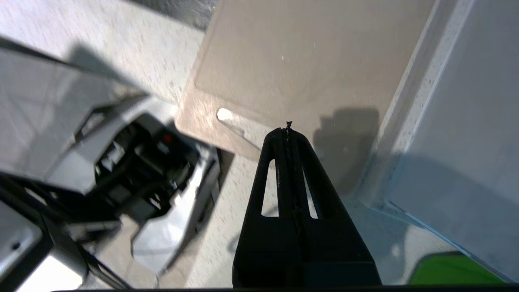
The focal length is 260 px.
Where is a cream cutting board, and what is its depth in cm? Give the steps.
Location: (307, 60)
Edge pixels: (209, 26), (394, 100)
Size in the image = √((394 − 209)² + (100 − 26)²) = 199 px
True size ≈ 24.5 cm
Distance = focal length × true size / size in the image = 260 × 24.5 / 199 = 32.0 cm
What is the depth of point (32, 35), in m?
0.337
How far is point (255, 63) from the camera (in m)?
0.326
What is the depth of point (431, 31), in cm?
28.4
